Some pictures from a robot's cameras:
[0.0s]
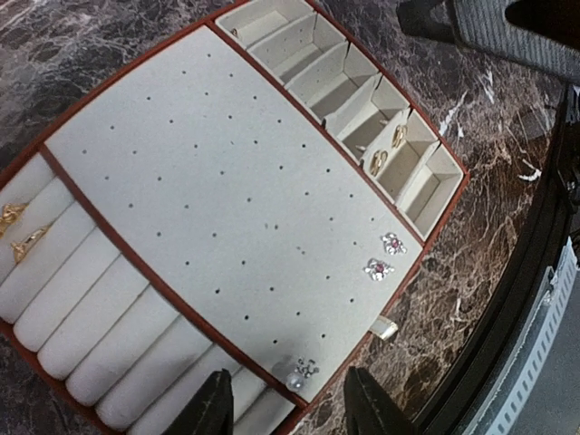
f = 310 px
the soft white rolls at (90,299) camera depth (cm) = 9.4
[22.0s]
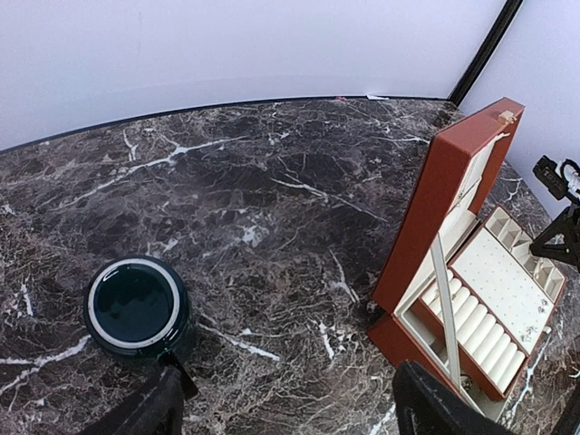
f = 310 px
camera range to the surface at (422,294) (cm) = 29.8
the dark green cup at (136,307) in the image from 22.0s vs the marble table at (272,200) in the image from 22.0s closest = dark green cup
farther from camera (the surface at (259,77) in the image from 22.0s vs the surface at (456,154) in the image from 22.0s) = surface at (259,77) in the image from 22.0s
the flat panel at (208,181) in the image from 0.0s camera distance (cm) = 11.2
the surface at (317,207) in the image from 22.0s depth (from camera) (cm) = 40.2
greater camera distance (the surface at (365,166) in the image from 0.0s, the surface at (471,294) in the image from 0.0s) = surface at (471,294) in the image from 0.0s
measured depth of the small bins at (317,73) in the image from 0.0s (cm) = 14.3
